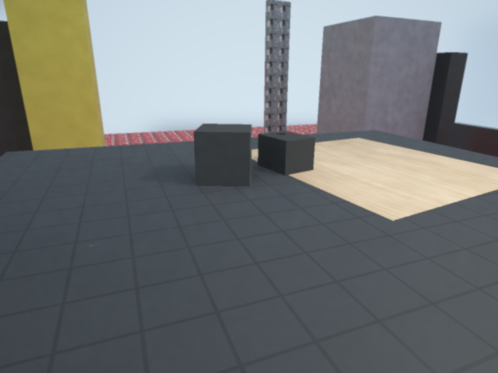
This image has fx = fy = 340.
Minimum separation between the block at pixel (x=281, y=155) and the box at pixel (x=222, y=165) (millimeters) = 35 mm
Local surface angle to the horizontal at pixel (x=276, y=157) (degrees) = 90°
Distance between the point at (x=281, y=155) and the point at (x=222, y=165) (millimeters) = 115 mm
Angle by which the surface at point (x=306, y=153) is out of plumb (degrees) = 0°
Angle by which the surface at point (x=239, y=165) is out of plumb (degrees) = 0°
